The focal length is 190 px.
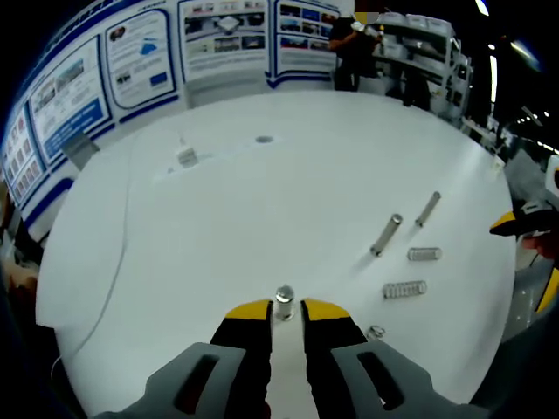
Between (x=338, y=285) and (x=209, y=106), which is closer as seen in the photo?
(x=338, y=285)

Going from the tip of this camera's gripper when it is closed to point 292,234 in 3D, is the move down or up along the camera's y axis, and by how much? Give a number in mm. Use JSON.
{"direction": "up", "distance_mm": 35}

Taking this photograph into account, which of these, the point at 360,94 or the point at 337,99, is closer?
the point at 337,99

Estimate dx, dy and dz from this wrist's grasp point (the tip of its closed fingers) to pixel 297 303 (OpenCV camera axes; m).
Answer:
(0.010, 0.025, 0.043)

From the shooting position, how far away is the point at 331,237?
0.209 m

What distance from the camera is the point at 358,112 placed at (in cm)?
61.2

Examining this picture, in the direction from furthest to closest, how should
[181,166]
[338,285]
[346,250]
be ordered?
1. [181,166]
2. [346,250]
3. [338,285]

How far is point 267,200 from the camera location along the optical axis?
253mm

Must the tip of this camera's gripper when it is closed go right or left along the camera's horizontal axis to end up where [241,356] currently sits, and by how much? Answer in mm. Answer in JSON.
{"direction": "left", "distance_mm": 19}

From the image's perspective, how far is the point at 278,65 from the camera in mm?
1638

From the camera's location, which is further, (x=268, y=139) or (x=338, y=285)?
(x=268, y=139)

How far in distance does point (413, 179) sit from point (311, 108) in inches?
18.08

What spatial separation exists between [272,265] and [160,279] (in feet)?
0.431

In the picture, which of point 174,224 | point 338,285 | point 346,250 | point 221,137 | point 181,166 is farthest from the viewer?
point 221,137

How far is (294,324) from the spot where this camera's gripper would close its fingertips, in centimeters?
5.0

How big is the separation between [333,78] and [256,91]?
6.350 feet

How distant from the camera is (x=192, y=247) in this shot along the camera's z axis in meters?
0.199

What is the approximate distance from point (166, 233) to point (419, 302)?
320mm

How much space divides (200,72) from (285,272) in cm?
203.7

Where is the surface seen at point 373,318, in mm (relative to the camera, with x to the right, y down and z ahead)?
(87, 100, 142)

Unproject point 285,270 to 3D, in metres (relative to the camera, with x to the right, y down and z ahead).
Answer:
(0.002, 0.057, 0.183)

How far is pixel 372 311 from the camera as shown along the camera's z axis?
14.7 cm

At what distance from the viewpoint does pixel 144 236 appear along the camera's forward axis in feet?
0.679

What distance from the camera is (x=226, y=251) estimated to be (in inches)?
7.74

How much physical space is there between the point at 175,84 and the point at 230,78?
3.772ft

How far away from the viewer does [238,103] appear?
68.1cm

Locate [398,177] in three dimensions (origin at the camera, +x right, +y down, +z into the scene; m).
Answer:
(0.221, -0.069, 0.300)
